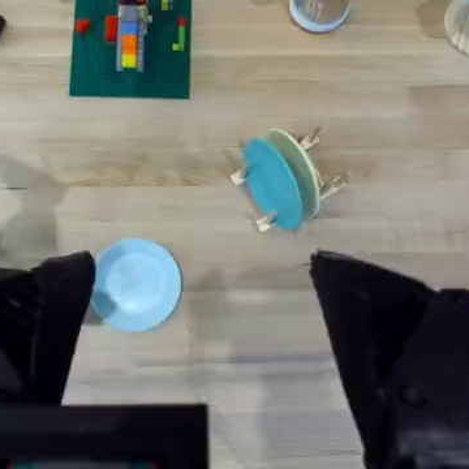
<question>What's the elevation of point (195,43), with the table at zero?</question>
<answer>roughly 0.0 centimeters</answer>
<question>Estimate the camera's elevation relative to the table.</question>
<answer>roughly 60.3 centimeters</answer>
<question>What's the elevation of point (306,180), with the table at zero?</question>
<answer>roughly 10.5 centimeters</answer>
